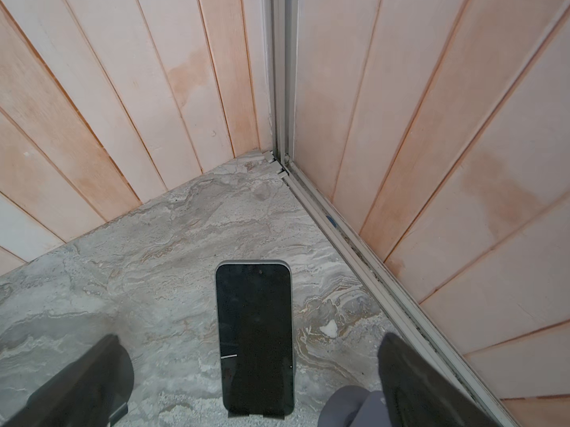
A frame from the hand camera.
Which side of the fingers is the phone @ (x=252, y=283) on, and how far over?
0.6 centimeters to the right
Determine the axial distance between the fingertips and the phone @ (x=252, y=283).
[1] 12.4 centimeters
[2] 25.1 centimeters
[1] 12.4 centimeters
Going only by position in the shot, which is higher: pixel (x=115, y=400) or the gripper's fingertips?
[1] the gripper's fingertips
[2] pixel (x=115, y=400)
[1] the gripper's fingertips
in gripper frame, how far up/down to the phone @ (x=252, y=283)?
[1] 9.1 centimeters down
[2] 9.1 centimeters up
[1] 9.1 centimeters down
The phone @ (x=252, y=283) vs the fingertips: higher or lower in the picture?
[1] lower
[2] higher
[2] higher
